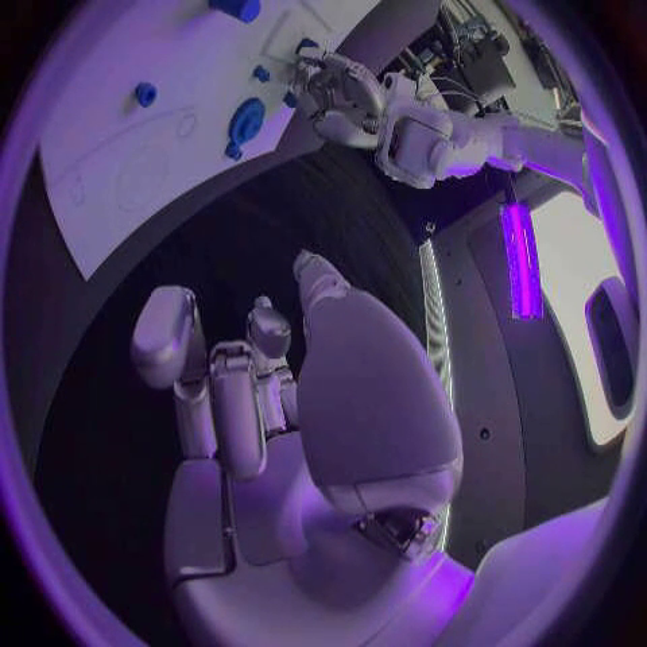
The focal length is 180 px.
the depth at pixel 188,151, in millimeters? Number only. 142
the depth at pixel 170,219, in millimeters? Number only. 200
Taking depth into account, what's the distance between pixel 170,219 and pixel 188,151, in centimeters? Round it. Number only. 10
